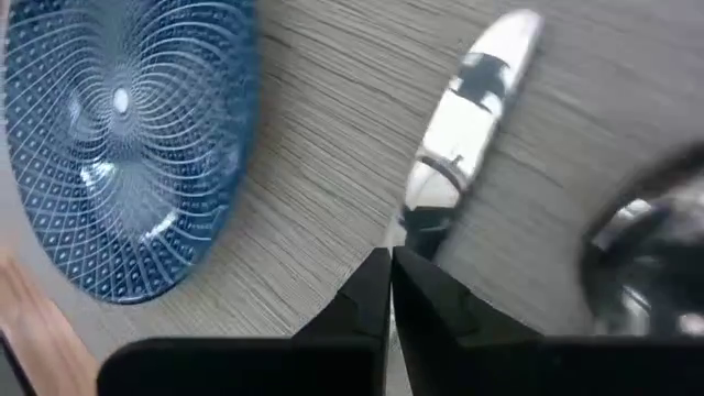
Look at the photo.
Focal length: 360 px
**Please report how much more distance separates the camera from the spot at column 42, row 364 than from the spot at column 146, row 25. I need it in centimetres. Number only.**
9.4

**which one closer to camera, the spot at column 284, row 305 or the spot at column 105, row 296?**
spot at column 284, row 305

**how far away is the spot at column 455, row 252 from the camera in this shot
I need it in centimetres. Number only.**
11.8

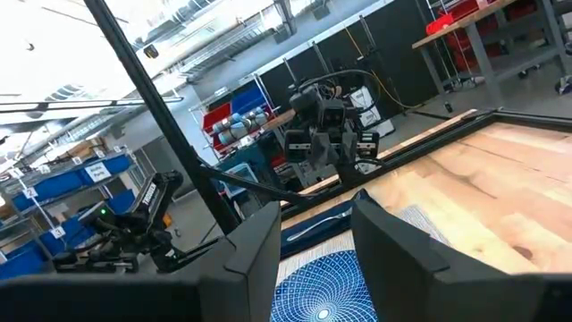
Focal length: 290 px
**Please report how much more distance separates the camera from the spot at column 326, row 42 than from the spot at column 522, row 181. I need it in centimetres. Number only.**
407.8

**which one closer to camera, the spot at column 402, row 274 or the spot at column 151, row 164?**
spot at column 402, row 274

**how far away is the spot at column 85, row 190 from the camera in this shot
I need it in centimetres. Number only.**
354.5

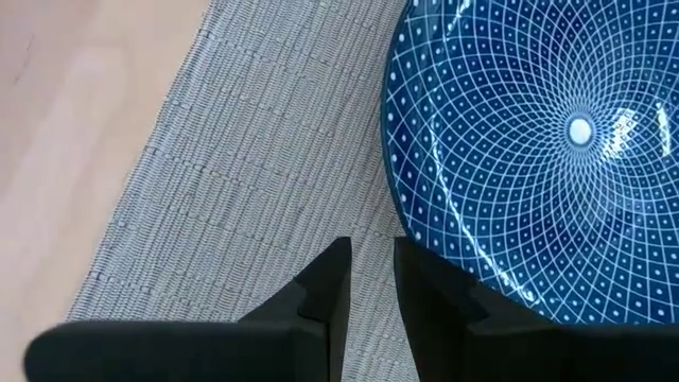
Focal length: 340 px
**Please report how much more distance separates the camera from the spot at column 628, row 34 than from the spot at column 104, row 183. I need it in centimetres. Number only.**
3.1

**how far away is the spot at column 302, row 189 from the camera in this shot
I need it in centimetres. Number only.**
16.0

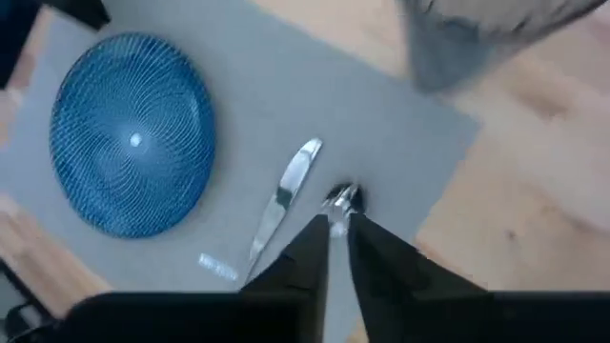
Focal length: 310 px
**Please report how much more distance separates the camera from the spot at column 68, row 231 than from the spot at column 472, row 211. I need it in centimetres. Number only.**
11.4

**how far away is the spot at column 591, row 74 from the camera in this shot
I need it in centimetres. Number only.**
23.6

